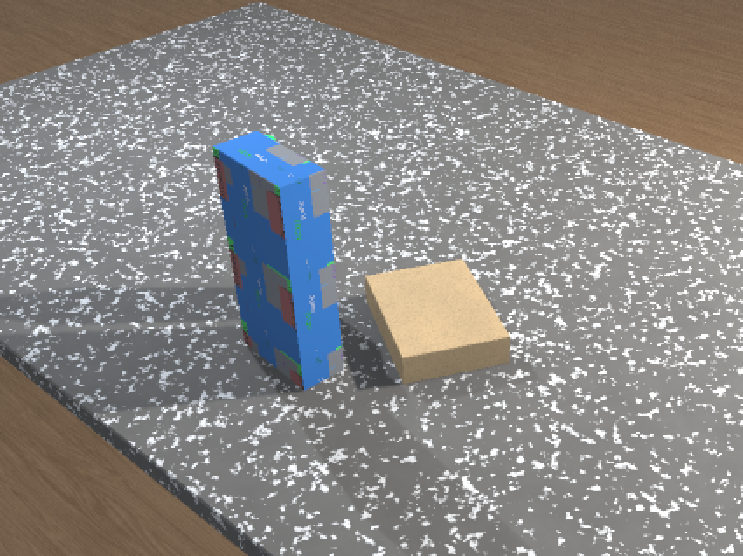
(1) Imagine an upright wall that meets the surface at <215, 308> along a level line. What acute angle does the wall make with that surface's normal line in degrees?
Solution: 0°
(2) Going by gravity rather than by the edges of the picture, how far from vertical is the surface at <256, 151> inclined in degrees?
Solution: 90°
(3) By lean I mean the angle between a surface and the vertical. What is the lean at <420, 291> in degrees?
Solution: 90°
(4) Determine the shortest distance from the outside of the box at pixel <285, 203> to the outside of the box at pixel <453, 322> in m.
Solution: 0.055 meters
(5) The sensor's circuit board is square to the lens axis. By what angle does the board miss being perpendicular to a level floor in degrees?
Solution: 33°
